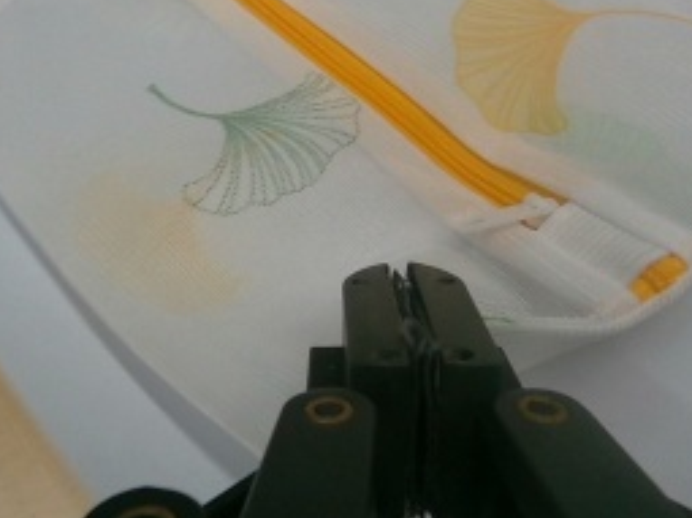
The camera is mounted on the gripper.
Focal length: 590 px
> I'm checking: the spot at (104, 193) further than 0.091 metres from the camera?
Yes.
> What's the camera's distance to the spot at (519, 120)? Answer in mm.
148
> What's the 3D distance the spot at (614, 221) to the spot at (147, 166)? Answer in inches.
4.6
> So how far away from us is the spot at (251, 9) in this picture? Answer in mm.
176
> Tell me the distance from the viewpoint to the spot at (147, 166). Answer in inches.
6.3
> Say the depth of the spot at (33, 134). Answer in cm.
17.0
